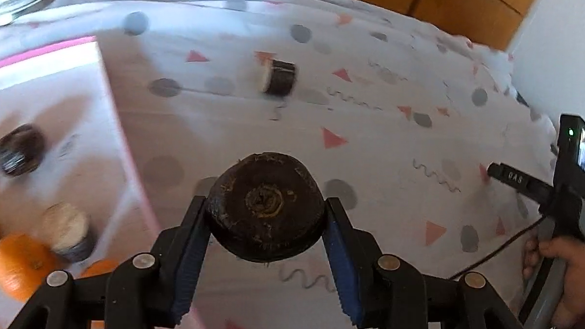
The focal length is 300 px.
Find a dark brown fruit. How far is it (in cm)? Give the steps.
Position in the image: (266, 206)
Endpoints: (218, 240), (313, 179)
Span in the image = √((313 − 218)² + (240 − 179)²) = 113 px
True span ≈ 4.2 cm
Distance = focal length × true span / span in the image = 300 × 4.2 / 113 = 11.2 cm
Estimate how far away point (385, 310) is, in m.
0.06
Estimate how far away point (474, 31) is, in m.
0.58
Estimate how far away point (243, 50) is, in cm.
35.1
